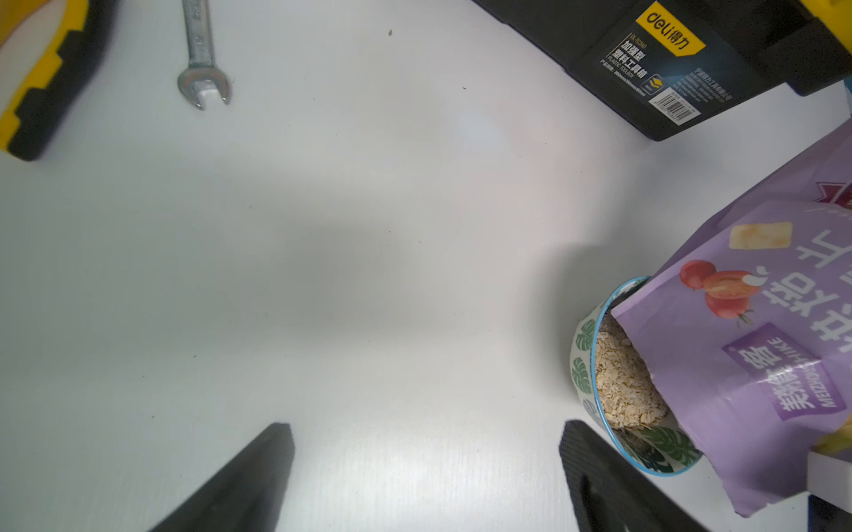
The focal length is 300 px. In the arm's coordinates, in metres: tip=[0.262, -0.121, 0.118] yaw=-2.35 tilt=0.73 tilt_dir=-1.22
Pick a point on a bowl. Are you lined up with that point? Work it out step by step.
Bowl: pixel (581, 364)
Going straight down, the gripper lands at: (367, 377)
Gap right in the picture ≈ 0.139 m
Gap up in the picture ≈ 0.006 m
Picture right, in the arm's axes = (cos(yaw), sin(yaw)) = (cos(-2.35), sin(-2.35)) = (-0.703, -0.711)
Picture up, in the arm's axes = (-sin(yaw), cos(yaw)) = (0.711, -0.703)
Move = gap right × picture right + gap up × picture up = 0.139 × (-0.703, -0.711) + 0.006 × (0.711, -0.703) = (-0.093, -0.103) m
Target = tip + move = (0.262, -0.121) + (-0.093, -0.103) = (0.169, -0.224) m
Length of the move = √((-0.093)² + (-0.103)²) = 0.139 m
Lined up (within 0.02 m)? 0.139 ≥ 0.02, so no
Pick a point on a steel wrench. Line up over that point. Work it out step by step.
Steel wrench: pixel (203, 69)
Going straight down, the gripper lands at: (367, 377)
Gap right in the picture ≈ -0.106 m
Gap up in the picture ≈ 0.179 m
Picture right, in the arm's axes = (cos(yaw), sin(yaw)) = (cos(-2.35), sin(-2.35)) = (-0.703, -0.711)
Picture up, in the arm's axes = (-sin(yaw), cos(yaw)) = (0.711, -0.703)
Move = gap right × picture right + gap up × picture up = -0.106 × (-0.703, -0.711) + 0.179 × (0.711, -0.703) = (0.202, -0.050) m
Target = tip + move = (0.262, -0.121) + (0.202, -0.050) = (0.464, -0.171) m
Length of the move = √(0.202² + (-0.050)²) = 0.208 m
Lined up to begin with (within 0.02 m)? 0.208 ≥ 0.02, so no
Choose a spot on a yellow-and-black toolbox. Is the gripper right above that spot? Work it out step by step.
Yellow-and-black toolbox: pixel (668, 60)
Going straight down, the gripper lands at: (367, 377)
Gap right in the picture ≈ 0.228 m
Gap up in the picture ≈ 0.229 m
Picture right, in the arm's axes = (cos(yaw), sin(yaw)) = (cos(-2.35), sin(-2.35)) = (-0.703, -0.711)
Picture up, in the arm's axes = (-sin(yaw), cos(yaw)) = (0.711, -0.703)
Move = gap right × picture right + gap up × picture up = 0.228 × (-0.703, -0.711) + 0.229 × (0.711, -0.703) = (0.003, -0.323) m
Target = tip + move = (0.262, -0.121) + (0.003, -0.323) = (0.265, -0.444) m
Length of the move = √(0.003² + (-0.323)²) = 0.323 m
Lined up (within 0.02 m)? 0.323 ≥ 0.02, so no
